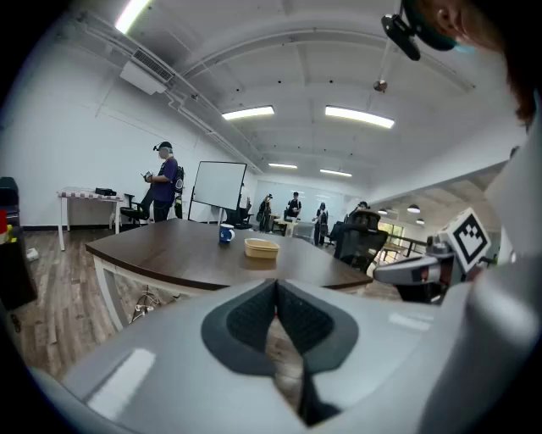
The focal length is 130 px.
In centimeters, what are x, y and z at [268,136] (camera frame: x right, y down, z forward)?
(-15.6, -320.9, 460.0)

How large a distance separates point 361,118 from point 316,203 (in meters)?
4.037

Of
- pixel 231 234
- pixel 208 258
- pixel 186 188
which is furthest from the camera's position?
pixel 186 188

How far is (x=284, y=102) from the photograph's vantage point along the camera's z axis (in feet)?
8.880

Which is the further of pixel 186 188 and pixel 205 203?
pixel 186 188

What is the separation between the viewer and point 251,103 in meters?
2.803

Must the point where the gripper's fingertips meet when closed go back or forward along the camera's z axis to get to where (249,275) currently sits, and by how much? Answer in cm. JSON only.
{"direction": "forward", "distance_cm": 31.1}

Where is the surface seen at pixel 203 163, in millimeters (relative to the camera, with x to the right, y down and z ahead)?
(-1648, -1275, 2706)

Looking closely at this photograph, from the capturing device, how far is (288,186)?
5.909 meters

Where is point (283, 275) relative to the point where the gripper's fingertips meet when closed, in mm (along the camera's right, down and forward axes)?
(32, 174, 353)

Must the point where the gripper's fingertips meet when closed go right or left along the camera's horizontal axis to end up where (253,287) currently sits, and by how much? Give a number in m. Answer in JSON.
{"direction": "left", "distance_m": 0.022}

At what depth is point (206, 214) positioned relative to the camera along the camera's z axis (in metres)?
4.394

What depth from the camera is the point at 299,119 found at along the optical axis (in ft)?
10.792

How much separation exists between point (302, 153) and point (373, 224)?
5246 millimetres

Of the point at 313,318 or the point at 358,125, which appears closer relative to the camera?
the point at 313,318

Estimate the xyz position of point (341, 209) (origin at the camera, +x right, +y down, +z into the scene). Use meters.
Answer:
(3.087, -0.302, 5.321)

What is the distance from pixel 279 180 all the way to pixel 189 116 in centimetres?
446.8

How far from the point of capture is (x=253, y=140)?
4.996 metres

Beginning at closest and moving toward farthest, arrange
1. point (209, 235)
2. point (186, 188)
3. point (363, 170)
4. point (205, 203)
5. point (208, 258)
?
point (208, 258), point (209, 235), point (205, 203), point (186, 188), point (363, 170)

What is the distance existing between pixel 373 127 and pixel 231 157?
5395mm

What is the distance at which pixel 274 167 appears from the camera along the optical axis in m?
6.197

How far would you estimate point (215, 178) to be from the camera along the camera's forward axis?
2584 mm

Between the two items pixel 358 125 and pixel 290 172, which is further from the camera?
pixel 290 172

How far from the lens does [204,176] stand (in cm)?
268.1

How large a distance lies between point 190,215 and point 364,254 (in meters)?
4.471

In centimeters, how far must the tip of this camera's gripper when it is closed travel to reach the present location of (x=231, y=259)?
45.3

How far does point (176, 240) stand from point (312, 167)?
6.250 meters
